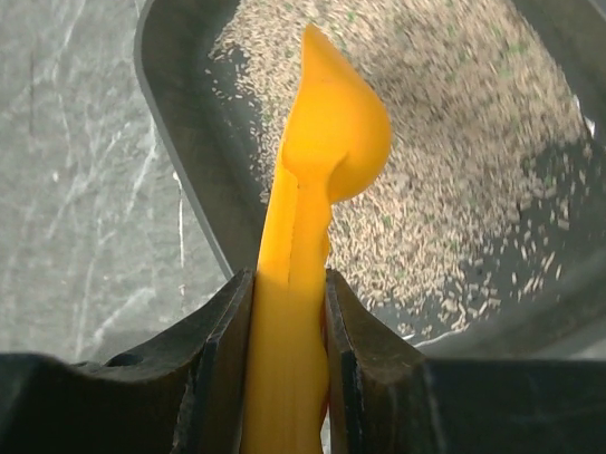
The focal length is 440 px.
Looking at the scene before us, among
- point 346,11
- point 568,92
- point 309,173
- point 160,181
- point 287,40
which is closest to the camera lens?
point 309,173

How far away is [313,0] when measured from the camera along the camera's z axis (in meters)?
0.332

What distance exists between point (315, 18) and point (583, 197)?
223mm

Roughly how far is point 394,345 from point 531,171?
0.226 m

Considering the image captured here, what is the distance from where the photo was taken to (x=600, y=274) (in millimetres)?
244

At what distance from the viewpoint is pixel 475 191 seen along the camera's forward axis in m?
0.279

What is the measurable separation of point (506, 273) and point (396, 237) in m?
0.072

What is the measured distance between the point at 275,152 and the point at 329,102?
17.0cm

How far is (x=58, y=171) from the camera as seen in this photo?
0.480m

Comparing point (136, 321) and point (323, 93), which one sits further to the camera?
point (136, 321)

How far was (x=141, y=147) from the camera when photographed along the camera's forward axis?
42.3cm

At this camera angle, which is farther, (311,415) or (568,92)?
(568,92)

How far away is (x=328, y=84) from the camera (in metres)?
0.185

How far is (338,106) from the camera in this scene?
18.0 cm

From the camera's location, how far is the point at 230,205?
0.329 m

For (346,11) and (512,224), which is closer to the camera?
(512,224)

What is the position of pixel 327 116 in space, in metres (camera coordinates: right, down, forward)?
(0.010, -0.045, 0.177)

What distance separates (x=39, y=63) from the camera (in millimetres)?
502

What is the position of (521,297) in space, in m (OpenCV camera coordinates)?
(0.134, 0.043, 0.266)

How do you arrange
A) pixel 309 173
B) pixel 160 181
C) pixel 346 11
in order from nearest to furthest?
pixel 309 173, pixel 346 11, pixel 160 181

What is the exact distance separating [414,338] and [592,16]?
8.22 inches

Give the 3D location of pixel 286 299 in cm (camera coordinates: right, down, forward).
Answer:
(-0.5, 2.1, 12.8)

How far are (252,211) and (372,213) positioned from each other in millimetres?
95
